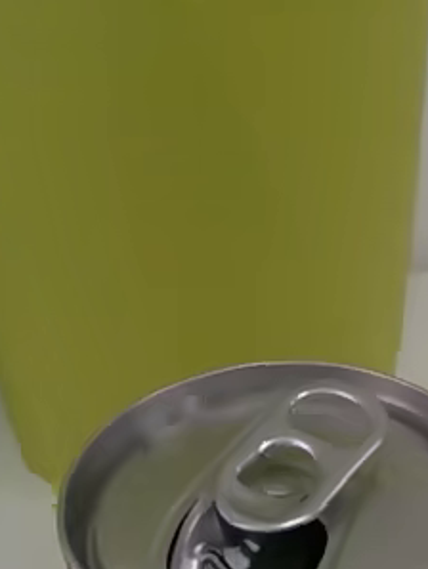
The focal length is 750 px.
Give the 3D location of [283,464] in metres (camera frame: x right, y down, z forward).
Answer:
(0.009, 0.022, 0.093)

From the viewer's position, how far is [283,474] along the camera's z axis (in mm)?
91

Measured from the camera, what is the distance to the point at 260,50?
182 mm

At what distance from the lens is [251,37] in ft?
0.59

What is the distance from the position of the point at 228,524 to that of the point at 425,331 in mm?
272

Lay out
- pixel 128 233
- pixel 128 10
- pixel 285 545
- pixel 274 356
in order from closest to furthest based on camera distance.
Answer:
pixel 285 545, pixel 128 10, pixel 128 233, pixel 274 356

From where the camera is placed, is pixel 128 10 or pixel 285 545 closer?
pixel 285 545

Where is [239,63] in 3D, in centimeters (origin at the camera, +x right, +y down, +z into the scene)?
(0.6, -5.4, 18.3)

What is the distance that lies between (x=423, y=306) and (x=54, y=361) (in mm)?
200

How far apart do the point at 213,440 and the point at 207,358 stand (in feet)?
0.40

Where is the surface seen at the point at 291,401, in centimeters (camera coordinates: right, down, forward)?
(1.1, 1.6, 10.4)

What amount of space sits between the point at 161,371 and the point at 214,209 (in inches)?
2.09

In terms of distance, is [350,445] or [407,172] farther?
[407,172]

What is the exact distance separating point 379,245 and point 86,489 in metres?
0.16

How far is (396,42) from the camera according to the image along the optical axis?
0.675 ft

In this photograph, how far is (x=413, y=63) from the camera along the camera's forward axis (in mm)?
220

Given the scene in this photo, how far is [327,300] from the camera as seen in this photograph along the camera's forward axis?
0.741ft

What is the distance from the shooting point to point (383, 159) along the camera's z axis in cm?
22.1

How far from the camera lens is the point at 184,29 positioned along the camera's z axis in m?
0.18

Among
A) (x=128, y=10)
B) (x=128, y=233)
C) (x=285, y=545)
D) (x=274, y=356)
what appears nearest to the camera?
(x=285, y=545)

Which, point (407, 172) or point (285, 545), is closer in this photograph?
point (285, 545)

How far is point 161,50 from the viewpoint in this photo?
0.18 metres
